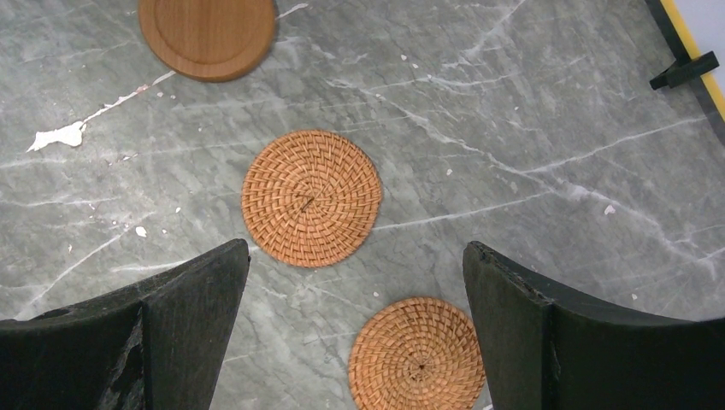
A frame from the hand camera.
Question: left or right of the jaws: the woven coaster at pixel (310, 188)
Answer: left

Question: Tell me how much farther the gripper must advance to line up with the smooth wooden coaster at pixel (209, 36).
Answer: 17.1 cm

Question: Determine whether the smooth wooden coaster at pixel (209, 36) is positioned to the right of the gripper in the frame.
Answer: no

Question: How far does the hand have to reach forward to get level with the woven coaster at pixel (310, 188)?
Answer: 9.8 cm

